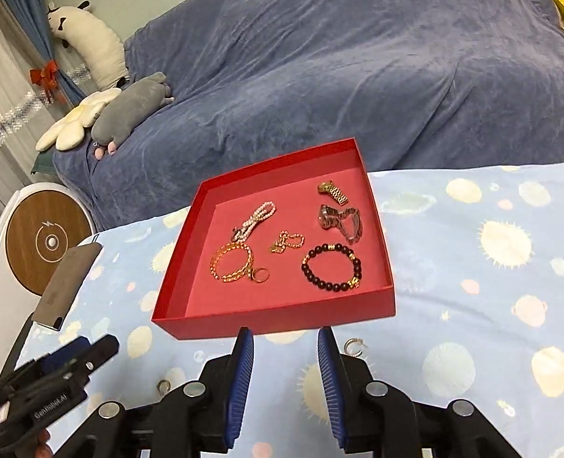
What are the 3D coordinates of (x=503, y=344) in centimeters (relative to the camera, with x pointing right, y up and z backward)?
(18.8, -9.2, -17.6)

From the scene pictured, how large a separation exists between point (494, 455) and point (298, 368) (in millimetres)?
212

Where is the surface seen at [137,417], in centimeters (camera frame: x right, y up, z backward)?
(-4.1, -5.2, -6.1)

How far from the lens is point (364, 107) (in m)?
0.693

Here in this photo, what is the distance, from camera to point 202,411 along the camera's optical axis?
2.59 inches

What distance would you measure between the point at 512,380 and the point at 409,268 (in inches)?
5.88

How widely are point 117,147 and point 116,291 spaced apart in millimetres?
869

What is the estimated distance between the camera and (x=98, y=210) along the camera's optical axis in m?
1.133

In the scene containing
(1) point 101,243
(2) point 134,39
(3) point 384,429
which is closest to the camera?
(3) point 384,429

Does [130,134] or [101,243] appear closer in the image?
[101,243]

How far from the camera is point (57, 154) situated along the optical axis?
0.997 m

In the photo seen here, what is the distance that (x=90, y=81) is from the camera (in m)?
1.423

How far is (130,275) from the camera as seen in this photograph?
42.2 centimetres

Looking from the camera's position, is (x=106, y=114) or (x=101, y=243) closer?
(x=101, y=243)

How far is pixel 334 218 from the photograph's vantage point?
33.3cm

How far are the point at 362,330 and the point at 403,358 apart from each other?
0.046m

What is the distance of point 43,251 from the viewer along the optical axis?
2.864 feet

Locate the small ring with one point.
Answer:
[353,346]
